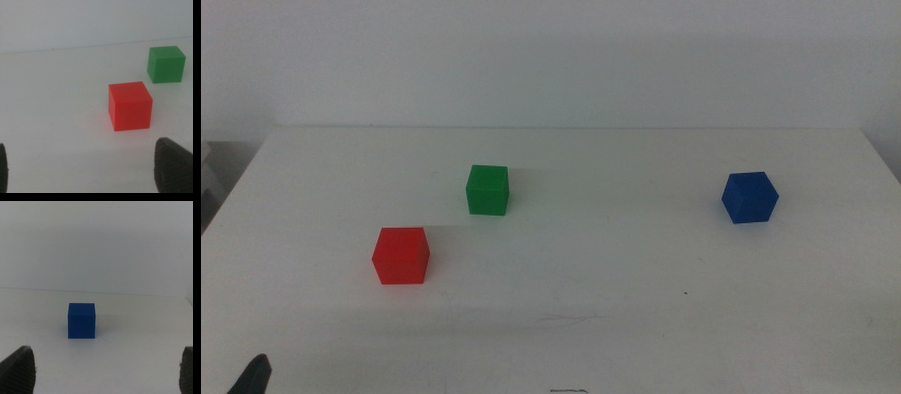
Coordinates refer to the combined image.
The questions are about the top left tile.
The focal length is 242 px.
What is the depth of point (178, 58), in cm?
42.0
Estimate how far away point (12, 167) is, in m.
0.311
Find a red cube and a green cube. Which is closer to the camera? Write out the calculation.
Red cube: pixel (130, 105), depth ≈ 31.6 cm
Green cube: pixel (167, 63), depth ≈ 42.7 cm
Compare the depths: 31.6 < 42.7
Closer: red cube
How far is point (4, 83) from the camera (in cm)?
50.8
